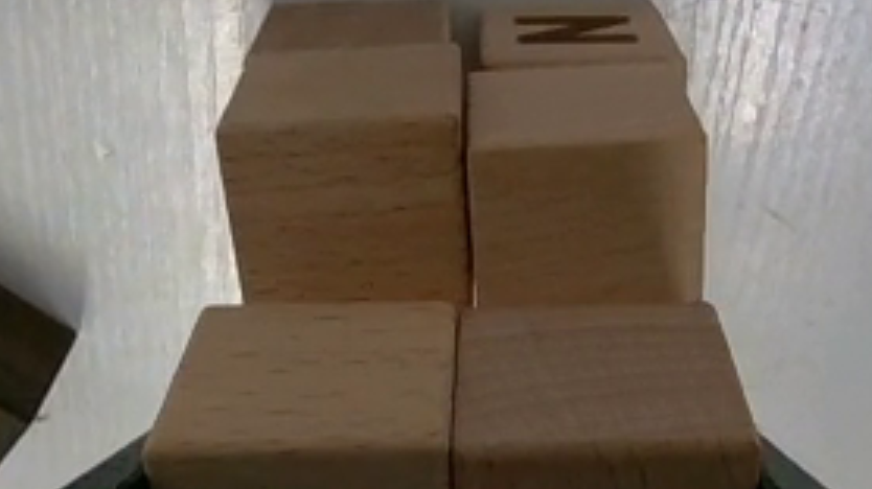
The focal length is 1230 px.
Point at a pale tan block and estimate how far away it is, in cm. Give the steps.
Location: (584, 152)
Opposite edges: (468, 187), (703, 183)
Apparent span = sqrt((703 - 468)^2 + (187 - 183)^2) = 235 px
Physical span ≈ 2.9 cm
Distance = focal length * physical span / apparent span = 1230 * 2.9 / 235 = 15.2 cm
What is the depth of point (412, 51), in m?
0.170
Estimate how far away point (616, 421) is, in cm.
12.1
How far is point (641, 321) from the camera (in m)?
0.137
